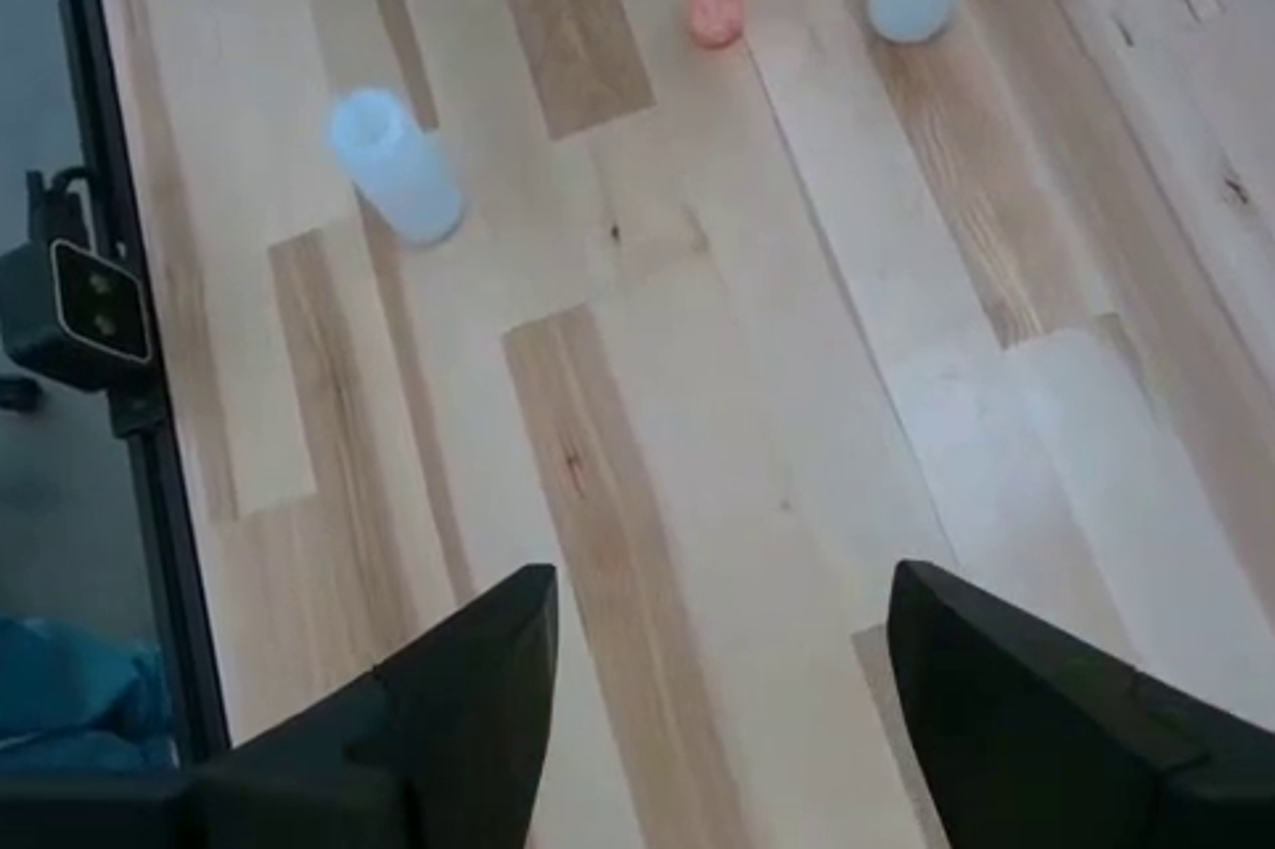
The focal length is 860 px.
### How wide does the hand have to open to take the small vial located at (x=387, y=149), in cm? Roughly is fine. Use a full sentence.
In reality, the small vial located at (x=387, y=149) is 3 cm wide.

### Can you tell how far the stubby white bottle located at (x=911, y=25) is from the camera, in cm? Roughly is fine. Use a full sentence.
The stubby white bottle located at (x=911, y=25) appears at a camera distance of 33 cm.

